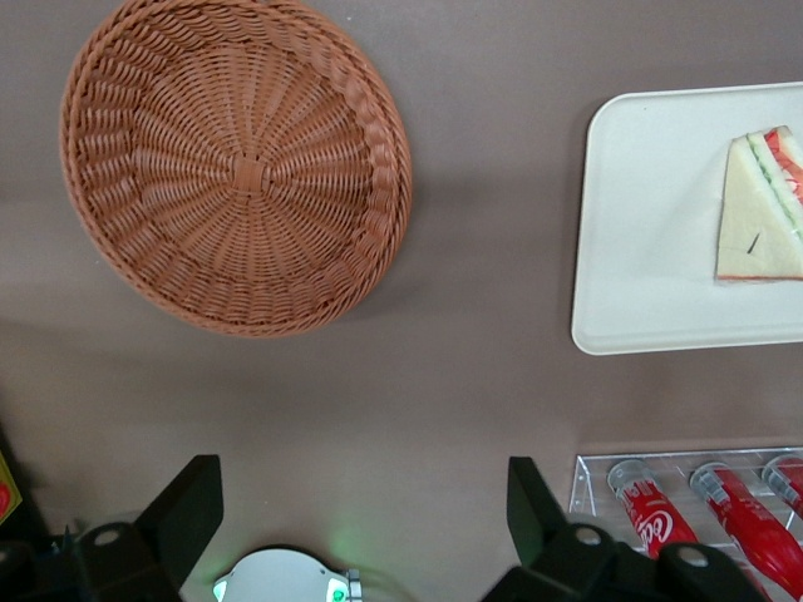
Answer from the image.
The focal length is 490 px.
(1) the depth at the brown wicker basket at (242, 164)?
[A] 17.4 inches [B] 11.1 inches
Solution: A
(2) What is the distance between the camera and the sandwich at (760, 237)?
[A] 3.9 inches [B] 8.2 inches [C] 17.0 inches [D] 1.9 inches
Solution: C
